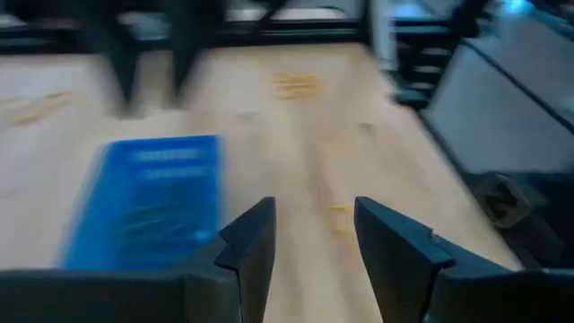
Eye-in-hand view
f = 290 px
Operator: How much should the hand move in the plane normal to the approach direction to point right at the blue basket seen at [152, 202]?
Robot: left: 153 mm, down: 84 mm
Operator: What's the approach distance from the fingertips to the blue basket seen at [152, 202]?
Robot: 172 mm
